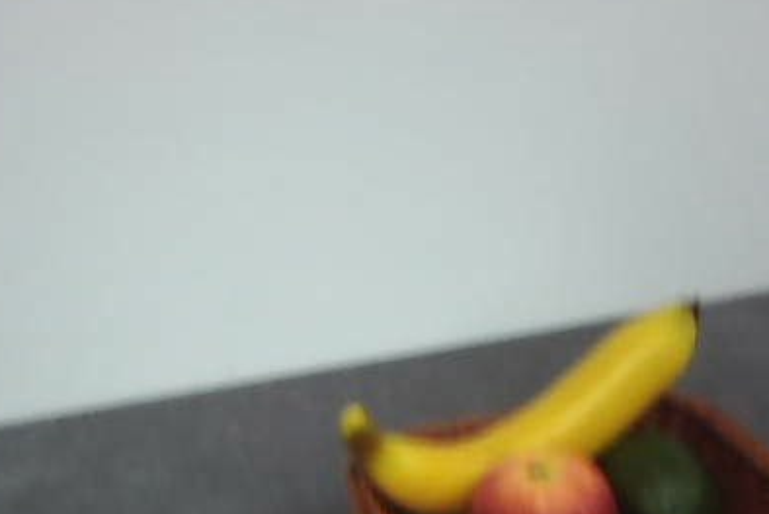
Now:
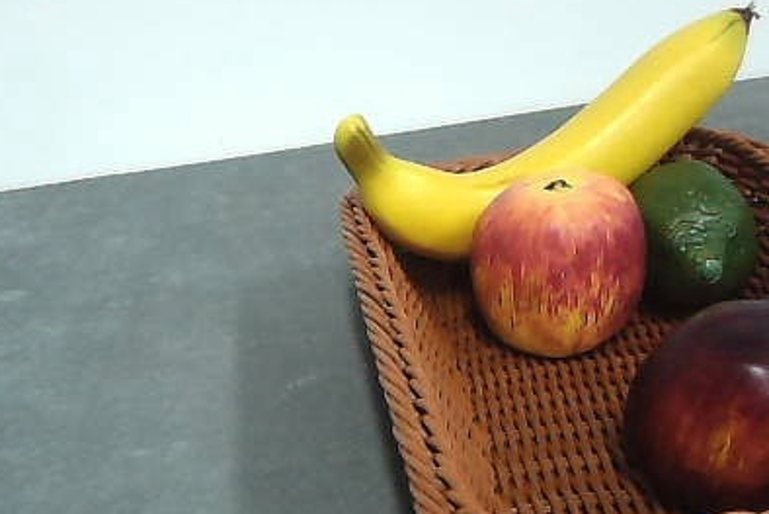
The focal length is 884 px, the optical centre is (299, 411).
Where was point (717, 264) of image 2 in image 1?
out of view
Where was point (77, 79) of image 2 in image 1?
[102, 322]
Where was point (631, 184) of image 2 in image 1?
[604, 461]
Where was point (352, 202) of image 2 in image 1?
[355, 471]
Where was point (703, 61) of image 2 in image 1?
[659, 349]
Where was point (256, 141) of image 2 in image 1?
[264, 368]
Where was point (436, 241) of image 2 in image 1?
[433, 508]
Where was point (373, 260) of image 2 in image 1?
out of view
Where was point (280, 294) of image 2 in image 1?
out of view
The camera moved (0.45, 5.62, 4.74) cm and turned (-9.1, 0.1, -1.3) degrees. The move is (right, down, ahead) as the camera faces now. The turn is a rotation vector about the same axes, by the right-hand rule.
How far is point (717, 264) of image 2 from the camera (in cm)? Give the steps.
Same point in image 1: out of view, so can't triangulate
Estimated depth ≈ 36.1 cm
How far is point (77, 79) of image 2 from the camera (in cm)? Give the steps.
Same point in image 1: (102, 322)
Lens distortion: small
Corrected for the turn = (102, 322) rotated by (9.1, -0.1, 1.3) degrees = (98, 172)
Parallax in y = 172 - 79 = 93 px
Pixels from centre = 172 - 411 = -239 px
Depth = (focal length * move down - pixels from centre * move ahead) / parallax = (884 * 5.62 - (-239) * 4.74) / 93 = (4968.08 - (-1132.86)) / 93 = 6100.94 / 93 = 65.6 cm
